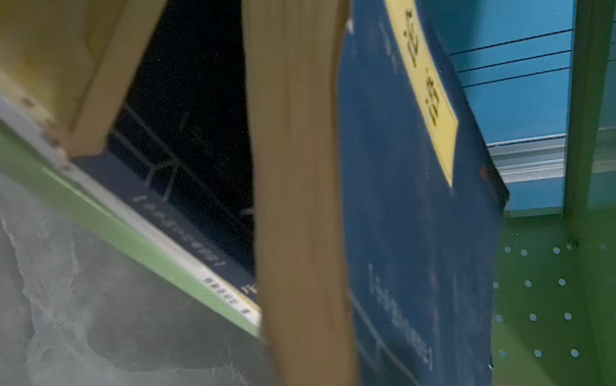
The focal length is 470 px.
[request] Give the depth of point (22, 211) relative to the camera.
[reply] About 237 mm.
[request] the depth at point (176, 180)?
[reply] I'd estimate 103 mm.
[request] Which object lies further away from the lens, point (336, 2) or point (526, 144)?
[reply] Point (526, 144) is the farther one.
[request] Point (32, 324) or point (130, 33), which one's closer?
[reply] Going with point (130, 33).
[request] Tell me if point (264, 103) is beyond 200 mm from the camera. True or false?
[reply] False
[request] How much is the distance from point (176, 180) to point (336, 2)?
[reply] Roughly 48 mm in a straight line.
